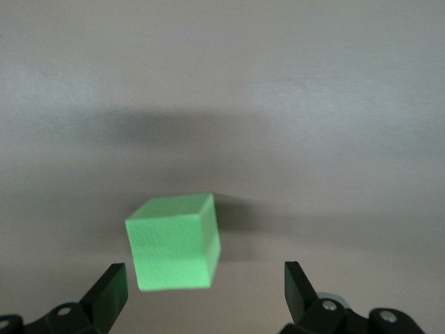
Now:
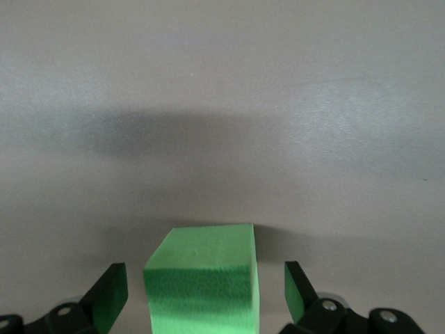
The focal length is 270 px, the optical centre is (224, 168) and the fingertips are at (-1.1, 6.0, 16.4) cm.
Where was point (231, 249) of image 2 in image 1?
[190, 206]
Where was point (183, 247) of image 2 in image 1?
[158, 208]
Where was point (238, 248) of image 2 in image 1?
[195, 206]
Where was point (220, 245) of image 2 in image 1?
[183, 205]
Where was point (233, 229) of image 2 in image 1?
[197, 196]
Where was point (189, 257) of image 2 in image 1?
[159, 213]
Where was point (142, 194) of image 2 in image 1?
[132, 175]
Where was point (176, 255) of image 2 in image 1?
[150, 213]
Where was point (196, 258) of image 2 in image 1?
[163, 213]
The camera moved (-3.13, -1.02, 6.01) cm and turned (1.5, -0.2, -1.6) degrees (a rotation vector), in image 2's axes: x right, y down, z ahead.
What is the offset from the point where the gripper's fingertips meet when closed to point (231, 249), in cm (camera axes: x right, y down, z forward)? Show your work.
Same point in image 1: (190, 206)
Lens distortion: small
Corrected for the turn = (190, 206) rotated by (-1.5, 0.2, 1.6) degrees = (190, 212)
Parallax in x = 190 − 231 = -41 px
Pixels from centre = 190 − 224 = -34 px
Depth = (focal length × move right − pixels from centre × move ahead) / parallax = (270 × (-3.13) − (-34) × 6.01) / (-41) = (-845.1 − (-204.34)) / (-41) = -640.76 / (-41) = 15.6 cm
Right of the camera = (x − centre x) × depth / focal length = (231 − 224) × 15.6 / 270 = 0.4 cm
Down from the camera = (y − centre y) × depth / focal length = (249 − 168) × 15.6 / 270 = 4.7 cm
From the fingertips = (right, down, depth) − fingertips = (0.4, 4.7, 15.6) − (-1.1, 6.0, 16.4) = (1.5, -1.3, -0.8) cm
Between the fingers? maybe
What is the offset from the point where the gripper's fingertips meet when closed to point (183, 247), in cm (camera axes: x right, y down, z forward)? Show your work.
Same point in image 1: (158, 208)
Lens distortion: small
Corrected for the turn = (158, 208) rotated by (-1.5, 0.2, 1.6) degrees = (158, 213)
Parallax in y = 213 − 247 = -34 px
Pixels from centre = 213 − 168 = 45 px
Depth = (focal length × move down − pixels from centre × move ahead) / parallax = (270 × (-1.02) − 45 × 6.01) / (-34) = (-275.4 − 270.45) / (-34) = -545.85 / (-34) = 16.1 cm
Right of the camera = (x − centre x) × depth / focal length = (183 − 224) × 16.1 / 270 = -2.4 cm
Down from the camera = (y − centre y) × depth / focal length = (247 − 168) × 16.1 / 270 = 4.7 cm
From the fingertips = (right, down, depth) − fingertips = (-2.4, 4.7, 16.1) − (-1.1, 6.0, 16.4) = (-1.3, -1.3, -0.3) cm
Between the fingers? maybe
